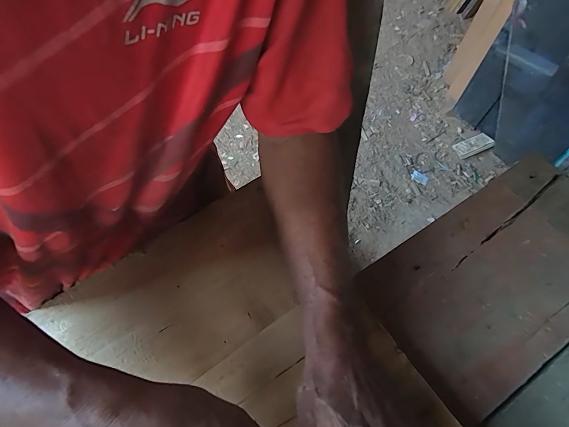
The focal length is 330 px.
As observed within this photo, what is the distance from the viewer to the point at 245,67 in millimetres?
242

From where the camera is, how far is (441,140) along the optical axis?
151.0 centimetres

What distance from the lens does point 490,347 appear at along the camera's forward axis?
0.331 metres

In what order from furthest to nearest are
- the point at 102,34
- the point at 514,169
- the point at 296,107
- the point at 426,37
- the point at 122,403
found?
the point at 426,37 → the point at 514,169 → the point at 296,107 → the point at 122,403 → the point at 102,34

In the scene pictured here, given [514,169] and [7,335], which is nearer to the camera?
[7,335]

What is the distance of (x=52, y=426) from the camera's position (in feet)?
0.667

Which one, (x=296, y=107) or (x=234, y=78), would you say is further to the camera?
(x=296, y=107)

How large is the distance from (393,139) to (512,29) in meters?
0.618

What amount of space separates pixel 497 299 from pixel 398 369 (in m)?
0.150

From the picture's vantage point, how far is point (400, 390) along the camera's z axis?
280 millimetres

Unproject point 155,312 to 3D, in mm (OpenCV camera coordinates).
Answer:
(-130, 101, 343)

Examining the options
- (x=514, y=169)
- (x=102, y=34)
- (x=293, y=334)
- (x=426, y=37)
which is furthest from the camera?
(x=426, y=37)

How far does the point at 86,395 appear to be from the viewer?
0.679 ft

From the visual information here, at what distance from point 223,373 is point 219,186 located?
22.9cm

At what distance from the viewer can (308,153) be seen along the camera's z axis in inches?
12.44

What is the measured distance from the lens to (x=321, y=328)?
271mm

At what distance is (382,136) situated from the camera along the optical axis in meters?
1.541

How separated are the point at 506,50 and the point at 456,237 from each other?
1.387m

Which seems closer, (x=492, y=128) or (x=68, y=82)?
(x=68, y=82)

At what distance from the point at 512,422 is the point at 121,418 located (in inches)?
13.19

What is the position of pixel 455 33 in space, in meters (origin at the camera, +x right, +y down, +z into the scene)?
(0.956, -1.003, 1.802)

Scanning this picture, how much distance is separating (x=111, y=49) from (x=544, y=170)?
0.512 meters

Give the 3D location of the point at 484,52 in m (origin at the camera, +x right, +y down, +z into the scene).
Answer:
(0.885, -0.709, 1.420)
